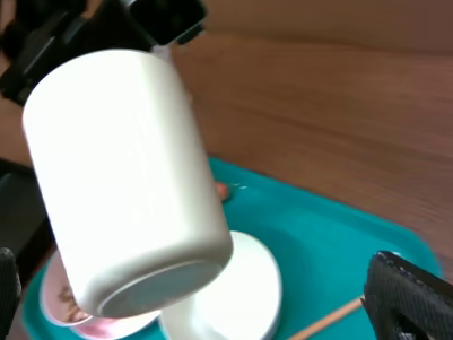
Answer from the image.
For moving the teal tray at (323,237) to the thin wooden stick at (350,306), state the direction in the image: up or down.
Down
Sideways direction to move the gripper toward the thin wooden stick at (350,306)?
Right
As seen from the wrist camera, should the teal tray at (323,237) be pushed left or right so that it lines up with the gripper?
Left
